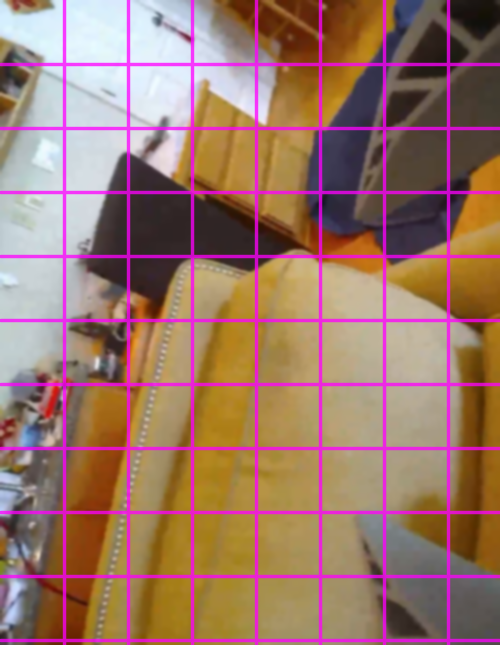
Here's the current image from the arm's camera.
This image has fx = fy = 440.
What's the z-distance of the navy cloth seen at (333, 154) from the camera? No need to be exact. It's roughly 2.1 m from the lens.
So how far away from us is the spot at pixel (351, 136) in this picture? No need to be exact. The camera is 2.0 m from the spot at pixel (351, 136).
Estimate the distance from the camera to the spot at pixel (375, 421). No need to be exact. 0.5 m.
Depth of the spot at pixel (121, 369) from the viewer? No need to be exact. Around 1.5 m.
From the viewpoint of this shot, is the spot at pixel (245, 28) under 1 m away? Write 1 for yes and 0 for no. 0
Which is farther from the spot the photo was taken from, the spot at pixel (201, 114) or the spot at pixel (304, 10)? Looks like the spot at pixel (304, 10).
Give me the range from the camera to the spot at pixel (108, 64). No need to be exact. Looks like 2.4 m.
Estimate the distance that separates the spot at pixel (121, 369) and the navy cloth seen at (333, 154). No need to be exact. My estimate is 1.4 m.
